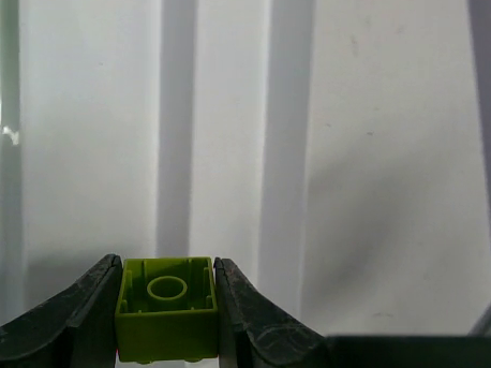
the green lego near (165, 317) separation from fingertips: 2.5 centimetres.
